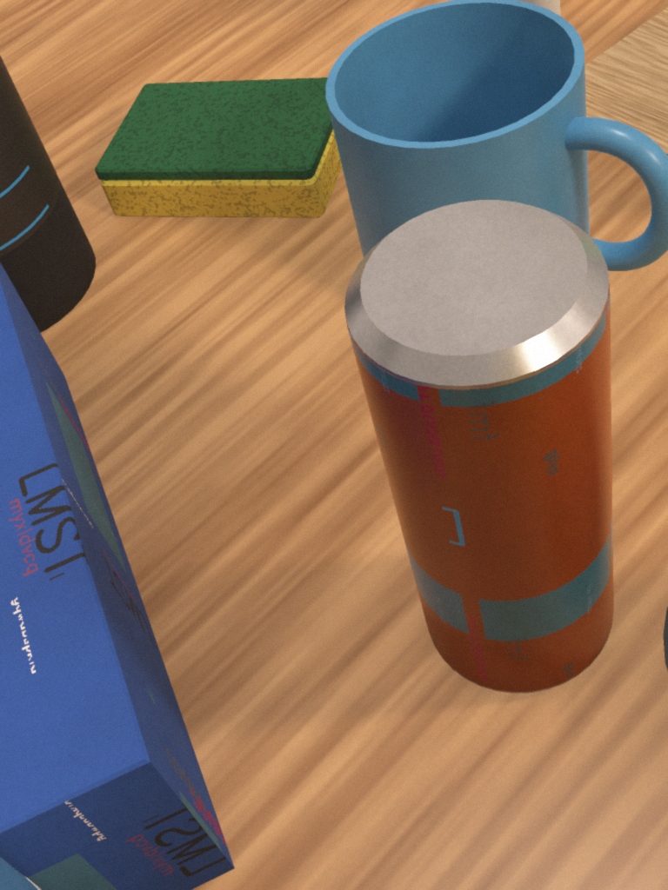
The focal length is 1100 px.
[request] What's the range from the camera to the can at (x=496, y=432)? Round it.
[reply] The distance between the camera and the can at (x=496, y=432) comes out to 8 in.
[request] Can I get the width of the can at (x=496, y=432)? Round it.
[reply] The can at (x=496, y=432) measures 2 in across.
[request] Estimate the distance between the camera and the mug at (x=475, y=93). Round it.
[reply] From the lens, the mug at (x=475, y=93) is about 16 in away.
